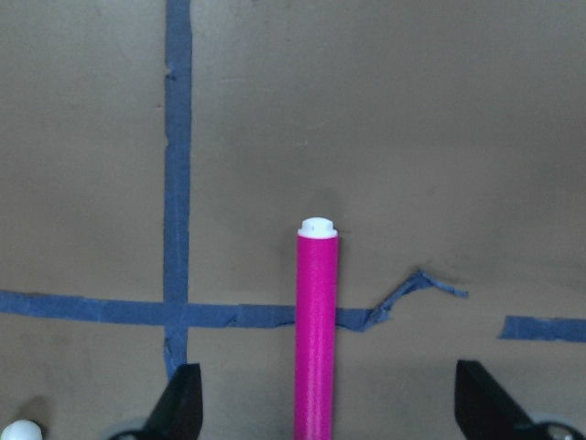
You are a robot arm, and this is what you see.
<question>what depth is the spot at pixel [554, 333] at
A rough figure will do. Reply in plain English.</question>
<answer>In this image, the depth of the spot at pixel [554, 333] is roughly 18 cm.</answer>
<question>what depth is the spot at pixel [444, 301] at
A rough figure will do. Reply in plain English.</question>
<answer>In this image, the depth of the spot at pixel [444, 301] is roughly 17 cm.</answer>
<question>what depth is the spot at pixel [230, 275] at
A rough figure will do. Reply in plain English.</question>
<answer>In this image, the depth of the spot at pixel [230, 275] is roughly 17 cm.</answer>
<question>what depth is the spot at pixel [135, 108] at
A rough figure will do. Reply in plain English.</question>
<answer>In this image, the depth of the spot at pixel [135, 108] is roughly 16 cm.</answer>
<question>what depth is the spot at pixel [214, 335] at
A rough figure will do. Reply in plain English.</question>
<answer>In this image, the depth of the spot at pixel [214, 335] is roughly 18 cm.</answer>
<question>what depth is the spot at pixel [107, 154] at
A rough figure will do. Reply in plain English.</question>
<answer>In this image, the depth of the spot at pixel [107, 154] is roughly 17 cm.</answer>
